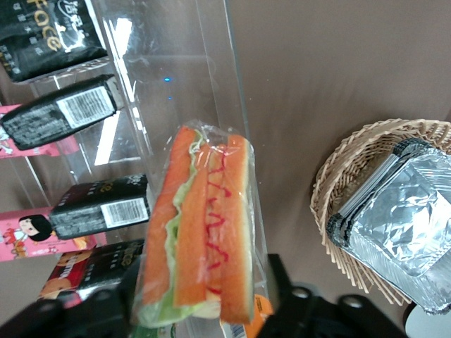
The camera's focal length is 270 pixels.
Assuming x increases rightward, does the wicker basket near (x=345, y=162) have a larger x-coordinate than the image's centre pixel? Yes.
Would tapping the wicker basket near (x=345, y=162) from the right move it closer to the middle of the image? Yes.
